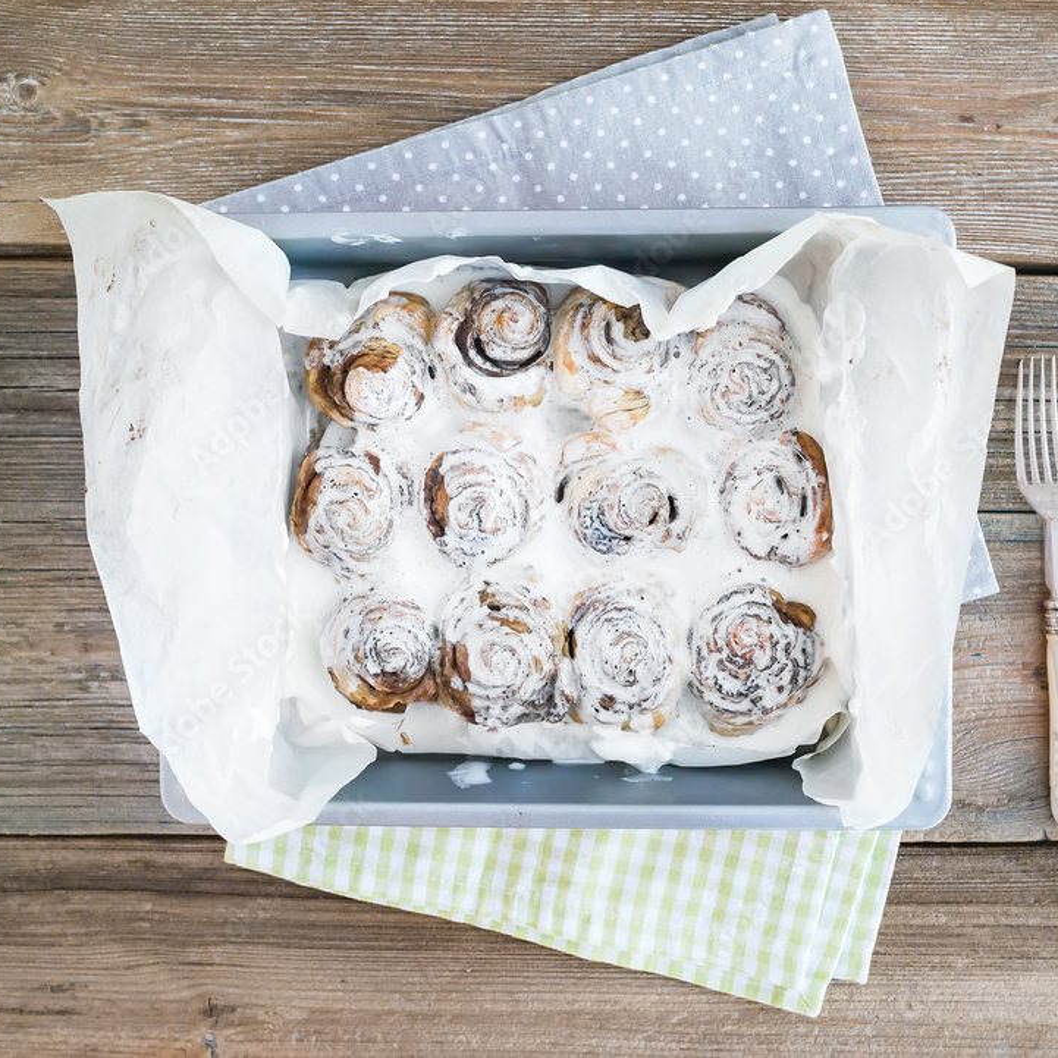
- How far off is the gray baking dish at column 571, row 782 from the green checkered napkin at column 625, row 897? No need to be exact.
- 85 mm
- Estimate depth: the crumpled baking paper at column 250, row 427. No need to be exact.
- 482 mm
- How far into the scene is the gray polka dot napkin at column 634, row 146, counting from the camera? No need to be exact.
- 531 mm
- How wide must the gripper open to fit around the gray polka dot napkin at column 634, row 146? No need to be exact.
- 264 mm
